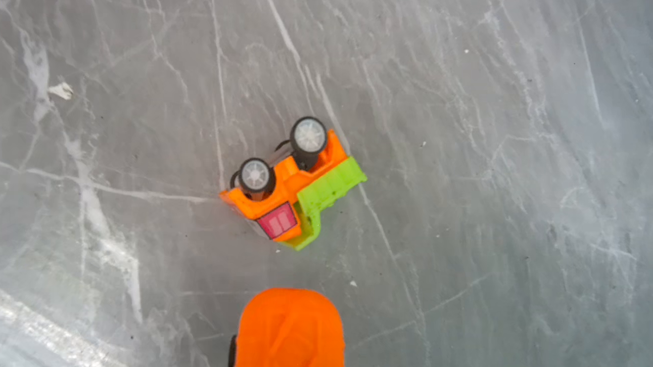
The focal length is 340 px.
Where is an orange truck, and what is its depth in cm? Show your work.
Pixel: (291, 185)
Opposite edges: (254, 226), (337, 137)
Size in the image = √((337 − 254)² + (226 − 137)²) = 122 px
Actual size ≈ 4.3 cm
Depth = focal length × actual size / size in the image = 340 × 4.3 / 122 = 12.0 cm
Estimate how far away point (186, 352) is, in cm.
13.1
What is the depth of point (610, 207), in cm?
18.5
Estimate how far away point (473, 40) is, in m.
0.173
